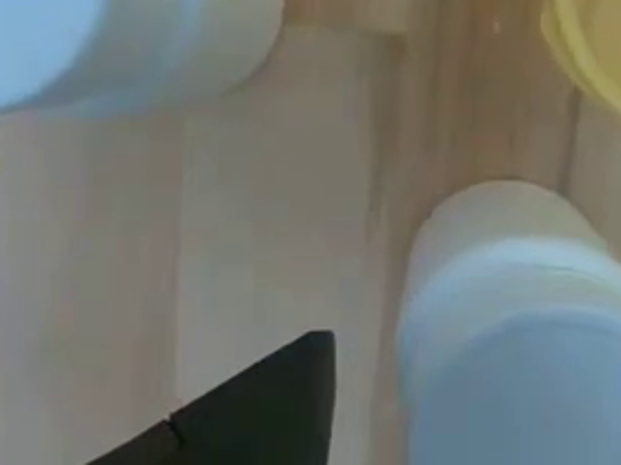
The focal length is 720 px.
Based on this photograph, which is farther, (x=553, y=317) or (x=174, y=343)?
(x=174, y=343)

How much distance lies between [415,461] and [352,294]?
73 millimetres

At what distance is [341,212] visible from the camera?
0.15 metres

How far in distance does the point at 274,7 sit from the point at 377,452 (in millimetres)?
97

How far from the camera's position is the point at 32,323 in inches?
6.63

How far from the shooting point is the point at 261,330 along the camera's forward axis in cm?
16.0

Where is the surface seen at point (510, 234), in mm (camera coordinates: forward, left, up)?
(100, -29, 0)

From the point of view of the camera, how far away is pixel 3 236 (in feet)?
0.54

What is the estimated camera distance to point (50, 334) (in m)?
0.17

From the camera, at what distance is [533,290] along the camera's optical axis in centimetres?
8.1

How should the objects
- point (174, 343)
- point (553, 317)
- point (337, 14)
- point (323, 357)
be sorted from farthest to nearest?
point (174, 343), point (337, 14), point (323, 357), point (553, 317)

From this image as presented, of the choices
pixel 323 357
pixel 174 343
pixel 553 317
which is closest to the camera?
pixel 553 317

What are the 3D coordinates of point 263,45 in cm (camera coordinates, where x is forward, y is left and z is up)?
(13.6, 0.8, 3.4)

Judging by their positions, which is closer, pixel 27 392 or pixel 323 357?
pixel 323 357

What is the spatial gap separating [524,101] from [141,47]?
8.0cm

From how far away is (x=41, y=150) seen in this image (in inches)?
6.25

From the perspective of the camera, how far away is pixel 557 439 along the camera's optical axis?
7.7cm

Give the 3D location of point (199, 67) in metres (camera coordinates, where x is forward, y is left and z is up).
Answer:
(0.109, 0.016, 0.024)

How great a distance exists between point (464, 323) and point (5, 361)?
0.407ft

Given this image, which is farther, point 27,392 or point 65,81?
point 27,392

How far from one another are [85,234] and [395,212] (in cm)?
6.5

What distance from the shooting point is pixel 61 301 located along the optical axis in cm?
16.6

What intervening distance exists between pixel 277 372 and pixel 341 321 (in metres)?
0.07
